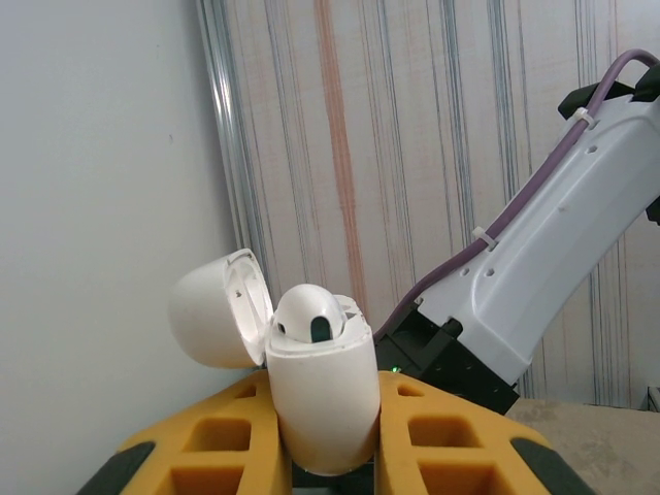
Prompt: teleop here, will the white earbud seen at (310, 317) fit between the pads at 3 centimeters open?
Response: Yes.

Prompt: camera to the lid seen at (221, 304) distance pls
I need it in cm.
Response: Somewhere near 7.4 centimeters.

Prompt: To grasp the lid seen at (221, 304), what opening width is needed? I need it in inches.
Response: Roughly 0.9 inches.

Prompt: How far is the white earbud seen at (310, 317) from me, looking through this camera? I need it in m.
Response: The depth is 0.071 meters.

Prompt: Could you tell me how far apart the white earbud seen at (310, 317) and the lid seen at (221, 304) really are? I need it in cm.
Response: It's about 1.7 centimeters.

